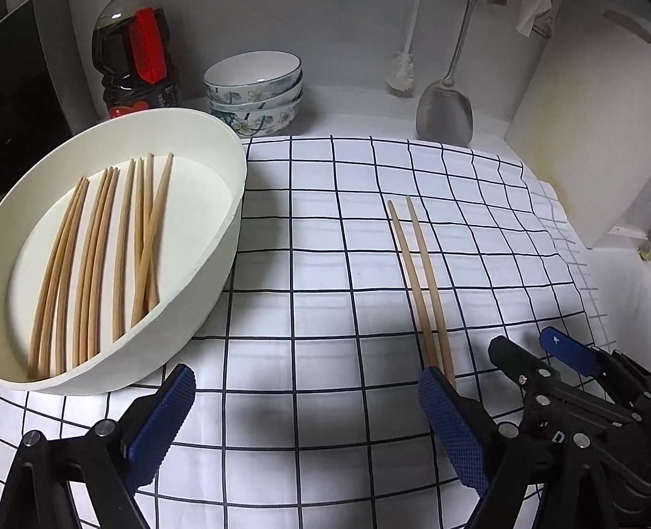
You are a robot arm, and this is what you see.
Q: the depth at point (171, 50)?
A: 28.6 cm
Q: What is the depth value of point (548, 376)?
A: 10.7 cm
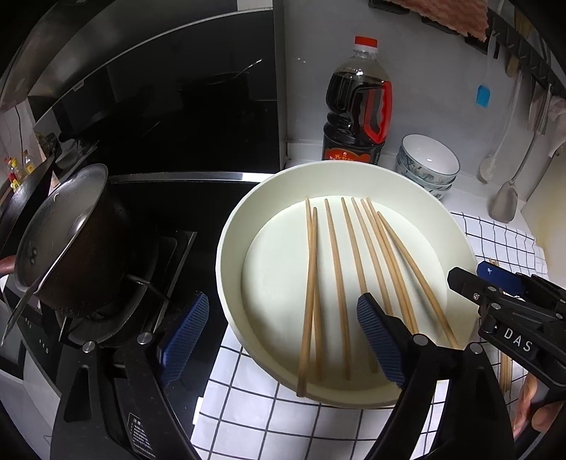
Q: the depth at point (266, 234)?
A: 27.6 cm
Q: What is the depth value of point (283, 107)?
A: 32.5 cm
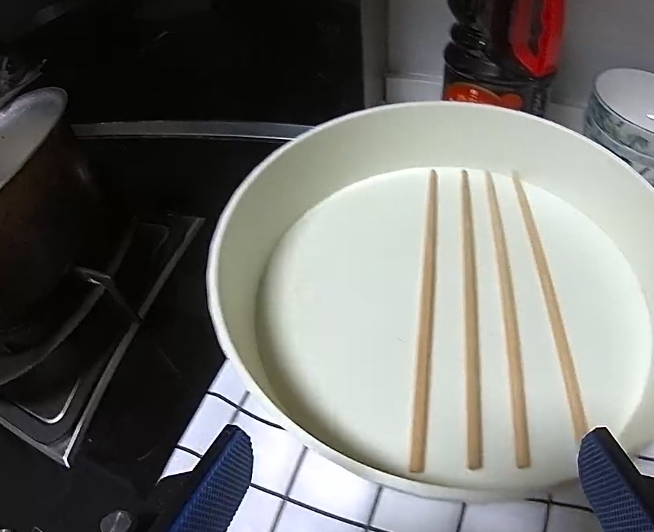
Q: the depth at point (490, 311)?
A: 26.7 cm
Q: What is the depth value of point (130, 74)?
A: 48.2 cm
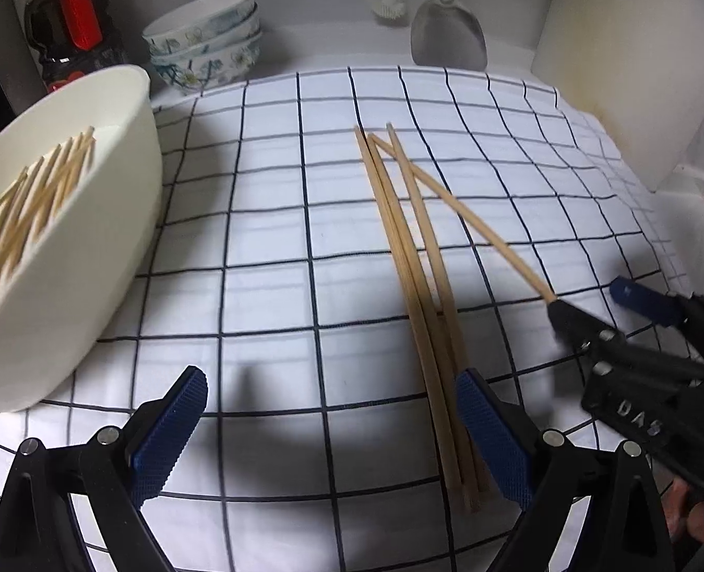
Q: the depth at point (256, 240)?
A: 17.3 cm
Q: What is the depth value of point (434, 53)?
A: 26.0 cm
